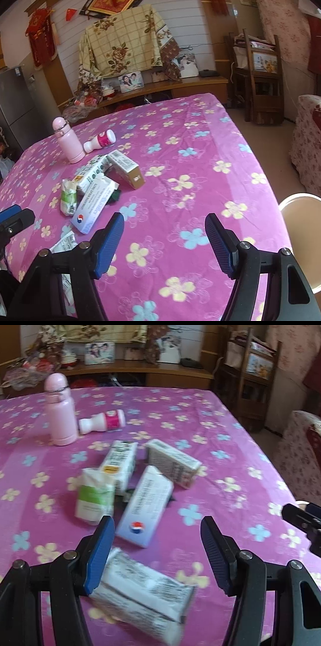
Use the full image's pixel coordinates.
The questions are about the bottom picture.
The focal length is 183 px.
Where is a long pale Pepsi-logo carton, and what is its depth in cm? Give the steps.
Position in the image: (146, 506)
Edge pixels: (130, 498), (162, 513)
Span in pixels = sqrt((162 - 130)^2 + (513 - 498)^2) = 35 px
Physical span ≈ 5.1 cm
Depth = focal length * physical span / span in pixels = 183 * 5.1 / 35 = 26.7 cm
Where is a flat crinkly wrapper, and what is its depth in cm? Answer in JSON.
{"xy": [138, 592], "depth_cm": 17.4}
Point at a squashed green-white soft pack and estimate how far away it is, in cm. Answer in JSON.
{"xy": [95, 497], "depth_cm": 25.0}
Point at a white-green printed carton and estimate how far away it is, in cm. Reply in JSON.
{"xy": [119, 461], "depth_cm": 30.1}
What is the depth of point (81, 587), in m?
0.061
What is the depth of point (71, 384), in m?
1.250
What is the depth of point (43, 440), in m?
0.400
